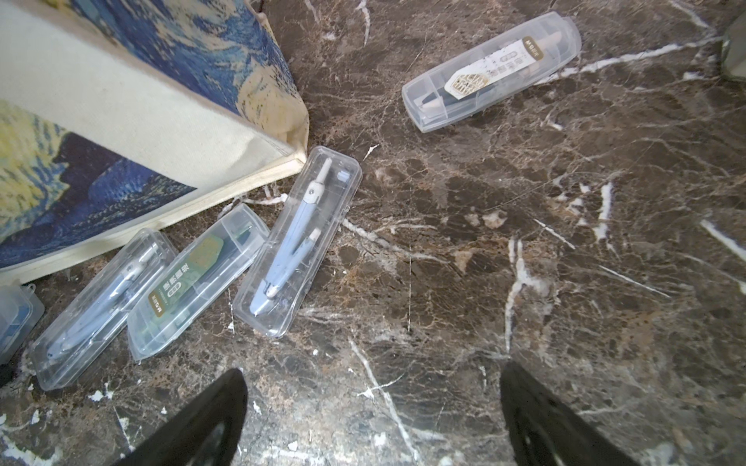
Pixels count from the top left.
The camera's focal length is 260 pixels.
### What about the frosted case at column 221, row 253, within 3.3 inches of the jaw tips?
nope

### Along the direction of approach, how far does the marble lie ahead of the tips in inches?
about 3.9 inches

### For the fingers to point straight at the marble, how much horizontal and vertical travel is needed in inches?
right: 4.6 inches / up: 0.1 inches

